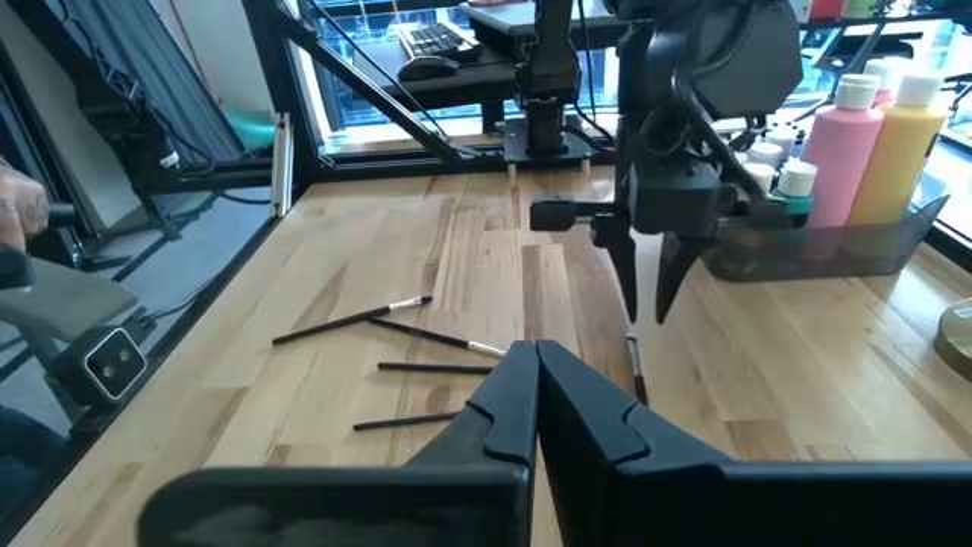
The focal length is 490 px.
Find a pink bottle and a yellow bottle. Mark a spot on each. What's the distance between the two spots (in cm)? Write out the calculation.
Pink bottle: at (845, 129), depth ≈ 40.6 cm
Yellow bottle: at (913, 123), depth ≈ 39.6 cm
Offset across the image ≈ 4.8 cm
Depth offset = 40.6 − 39.6 = 1.0 cm
Straight-line distance = √(offset across the image² + depth offset²) = √(4.8² + 1.0²) = 4.9 cm
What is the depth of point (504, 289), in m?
0.478
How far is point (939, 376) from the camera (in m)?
0.349
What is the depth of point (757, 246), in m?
0.438
